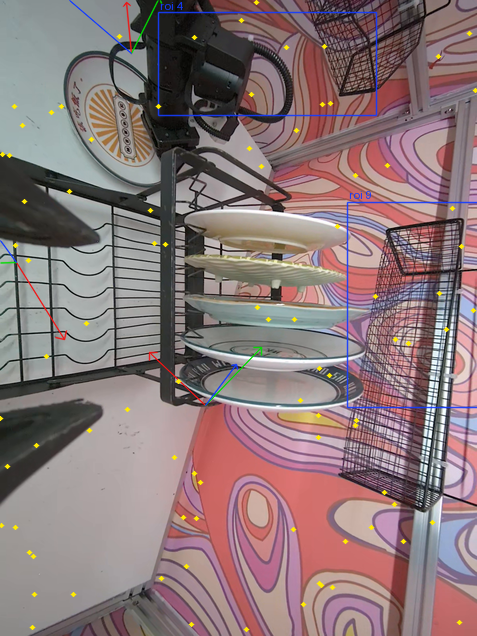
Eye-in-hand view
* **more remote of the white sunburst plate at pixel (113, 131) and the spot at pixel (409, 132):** the spot at pixel (409, 132)
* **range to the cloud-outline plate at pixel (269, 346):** 345mm
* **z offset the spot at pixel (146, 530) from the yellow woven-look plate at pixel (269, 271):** 308mm
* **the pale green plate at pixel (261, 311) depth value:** 232mm
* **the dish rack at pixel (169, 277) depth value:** 271mm
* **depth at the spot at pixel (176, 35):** 313mm
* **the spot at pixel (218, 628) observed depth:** 503mm
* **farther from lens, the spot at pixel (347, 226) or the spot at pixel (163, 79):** the spot at pixel (347, 226)
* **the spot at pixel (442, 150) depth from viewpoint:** 606mm
